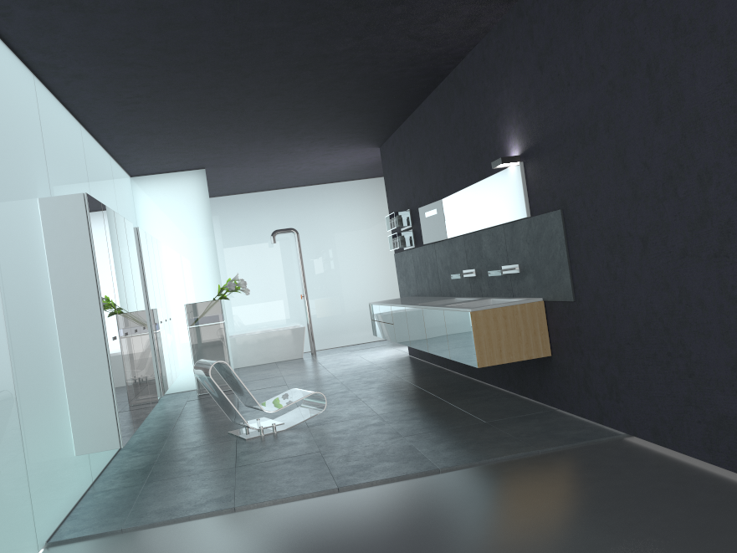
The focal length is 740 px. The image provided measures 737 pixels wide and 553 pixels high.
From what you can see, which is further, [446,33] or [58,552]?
[446,33]

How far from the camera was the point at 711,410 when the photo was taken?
15.5ft

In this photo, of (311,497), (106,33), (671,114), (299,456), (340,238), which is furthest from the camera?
(340,238)

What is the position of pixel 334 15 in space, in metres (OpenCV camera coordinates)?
(-0.30, -2.25, 6.41)

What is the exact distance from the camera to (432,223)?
10280mm

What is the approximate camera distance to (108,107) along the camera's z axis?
8.24 metres

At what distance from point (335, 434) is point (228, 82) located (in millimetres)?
3877

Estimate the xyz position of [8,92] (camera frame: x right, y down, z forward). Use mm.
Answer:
(-2846, -1456, 5861)

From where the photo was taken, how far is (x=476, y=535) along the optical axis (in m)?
4.19

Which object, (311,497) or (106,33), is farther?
(106,33)

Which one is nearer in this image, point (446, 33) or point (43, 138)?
point (43, 138)

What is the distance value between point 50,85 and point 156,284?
3934 millimetres

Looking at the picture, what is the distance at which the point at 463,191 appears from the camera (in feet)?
29.2

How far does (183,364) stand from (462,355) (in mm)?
6782

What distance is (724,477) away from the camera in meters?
4.59

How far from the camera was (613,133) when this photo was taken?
5417mm

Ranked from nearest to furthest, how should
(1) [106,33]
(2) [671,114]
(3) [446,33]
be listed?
(2) [671,114], (1) [106,33], (3) [446,33]

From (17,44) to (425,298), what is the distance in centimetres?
651

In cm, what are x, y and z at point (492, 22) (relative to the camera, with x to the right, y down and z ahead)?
(120, -246, 721)

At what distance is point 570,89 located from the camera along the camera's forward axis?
5.96 meters

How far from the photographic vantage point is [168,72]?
24.0 feet

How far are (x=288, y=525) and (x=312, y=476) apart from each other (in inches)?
42.9

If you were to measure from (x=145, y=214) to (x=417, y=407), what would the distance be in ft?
22.0
